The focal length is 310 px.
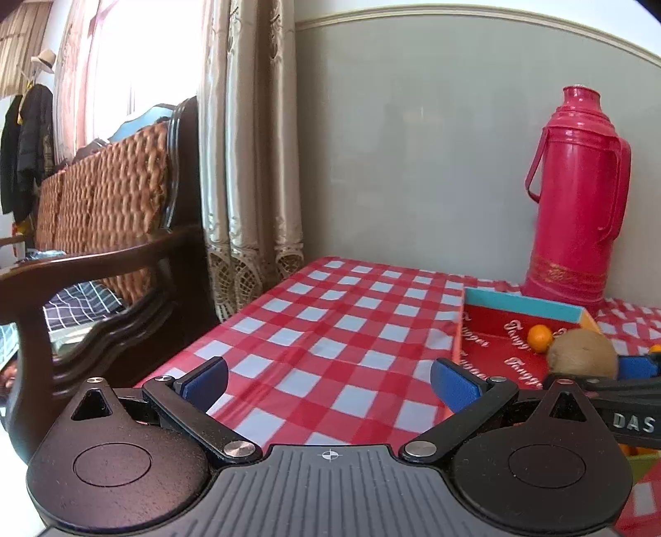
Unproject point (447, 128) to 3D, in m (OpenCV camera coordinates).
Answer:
(0.218, -0.292, 0.497)

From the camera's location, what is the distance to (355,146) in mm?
583

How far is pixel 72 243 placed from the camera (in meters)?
0.892

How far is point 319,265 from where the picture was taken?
58.4 centimetres

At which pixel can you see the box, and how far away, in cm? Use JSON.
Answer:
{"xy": [496, 343], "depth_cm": 32.7}

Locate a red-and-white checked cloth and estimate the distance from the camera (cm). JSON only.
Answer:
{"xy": [331, 322], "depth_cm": 38.5}

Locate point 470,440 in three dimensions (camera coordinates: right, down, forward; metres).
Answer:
(0.033, 0.036, 0.061)

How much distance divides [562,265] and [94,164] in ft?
4.393

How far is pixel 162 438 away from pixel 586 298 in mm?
519

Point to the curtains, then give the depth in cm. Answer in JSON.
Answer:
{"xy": [248, 145], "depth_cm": 53.1}

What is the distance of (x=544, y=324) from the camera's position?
31.0 cm

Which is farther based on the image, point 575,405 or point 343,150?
point 343,150

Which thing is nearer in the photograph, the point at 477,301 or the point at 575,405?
the point at 575,405

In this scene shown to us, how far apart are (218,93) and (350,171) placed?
318 mm

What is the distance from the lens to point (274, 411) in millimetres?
244

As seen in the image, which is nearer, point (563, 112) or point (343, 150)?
point (563, 112)

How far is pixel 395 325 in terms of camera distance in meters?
0.379

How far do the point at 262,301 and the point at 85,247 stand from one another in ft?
2.857

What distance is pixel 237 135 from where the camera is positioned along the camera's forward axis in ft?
1.677

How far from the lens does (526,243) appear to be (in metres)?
0.498
